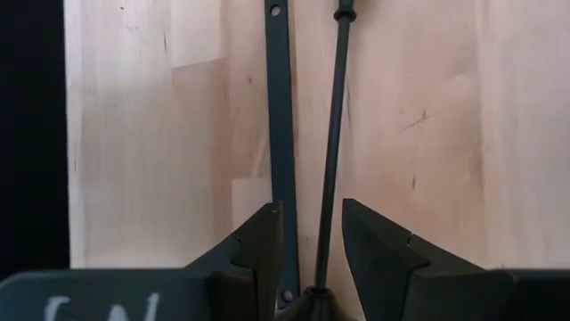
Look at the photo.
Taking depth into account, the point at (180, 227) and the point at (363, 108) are 11.6 centimetres apart.
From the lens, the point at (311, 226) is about 13.8 centimetres away.
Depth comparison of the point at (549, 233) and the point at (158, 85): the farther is the point at (158, 85).
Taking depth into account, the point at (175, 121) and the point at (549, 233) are 18.6 centimetres apart.
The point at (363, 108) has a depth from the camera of 14.9 centimetres.
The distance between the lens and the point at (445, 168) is 13.7 centimetres.
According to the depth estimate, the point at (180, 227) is 15.5 centimetres from the camera.
